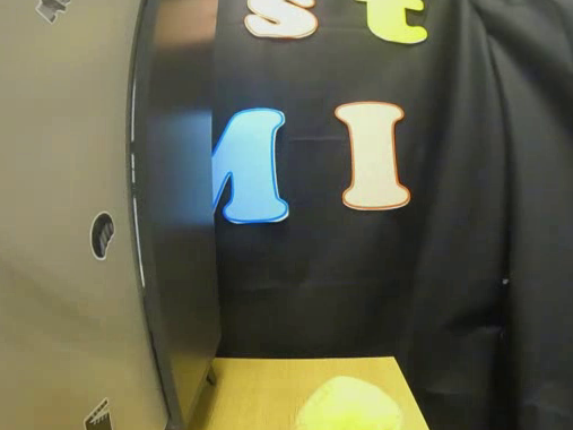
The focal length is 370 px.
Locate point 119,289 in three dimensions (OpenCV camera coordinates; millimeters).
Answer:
(-154, 70, 298)

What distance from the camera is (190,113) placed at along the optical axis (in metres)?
0.510

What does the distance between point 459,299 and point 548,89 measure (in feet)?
2.017

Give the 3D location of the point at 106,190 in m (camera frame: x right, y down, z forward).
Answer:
(-0.156, -0.032, 0.291)

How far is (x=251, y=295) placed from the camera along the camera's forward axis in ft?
2.517

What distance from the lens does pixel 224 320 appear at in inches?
29.87

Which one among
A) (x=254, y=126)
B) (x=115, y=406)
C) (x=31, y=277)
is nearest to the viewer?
(x=31, y=277)

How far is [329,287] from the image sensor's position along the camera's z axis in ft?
2.570

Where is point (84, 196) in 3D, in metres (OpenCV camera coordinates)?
(-0.157, -0.025, 0.253)

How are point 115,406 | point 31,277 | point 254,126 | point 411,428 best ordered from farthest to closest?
point 254,126 > point 411,428 > point 115,406 > point 31,277

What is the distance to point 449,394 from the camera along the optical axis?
73.6 cm

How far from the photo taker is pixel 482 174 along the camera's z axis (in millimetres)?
751

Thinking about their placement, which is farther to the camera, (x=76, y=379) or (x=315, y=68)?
(x=315, y=68)

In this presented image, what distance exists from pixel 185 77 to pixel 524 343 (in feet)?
2.798

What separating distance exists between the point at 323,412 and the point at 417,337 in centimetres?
42.6

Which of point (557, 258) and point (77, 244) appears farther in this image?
point (557, 258)

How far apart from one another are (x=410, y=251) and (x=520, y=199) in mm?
296

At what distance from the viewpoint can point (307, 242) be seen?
782 millimetres

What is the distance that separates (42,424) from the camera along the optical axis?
0.500 feet

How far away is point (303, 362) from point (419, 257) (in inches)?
15.22

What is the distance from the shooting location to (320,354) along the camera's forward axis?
777mm

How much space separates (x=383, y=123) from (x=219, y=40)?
0.446 metres

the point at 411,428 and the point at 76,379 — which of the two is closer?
the point at 76,379
